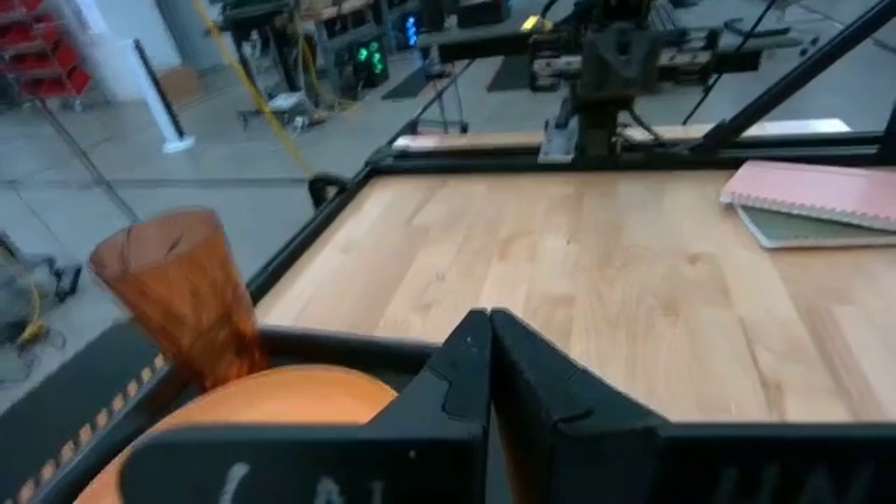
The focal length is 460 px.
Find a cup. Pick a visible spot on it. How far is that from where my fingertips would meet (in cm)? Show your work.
Where the fingertips would meet: at (494, 336), depth ≈ 11.0 cm
Cup: at (163, 263), depth ≈ 31.4 cm
Forward = object depth - fingertip depth = 31.4 - 11.0 = 20.4 cm
Right of the fingertips ≈ -21.2 cm
Down from the fingertips ≈ -1.4 cm
Distance = √(forward² + right² + down²) = √(20.4² + (-21.2)² + (-1.4)²) = 29.5 cm
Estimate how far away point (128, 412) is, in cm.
38.6
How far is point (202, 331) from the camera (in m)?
0.35
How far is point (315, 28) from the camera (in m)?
4.85
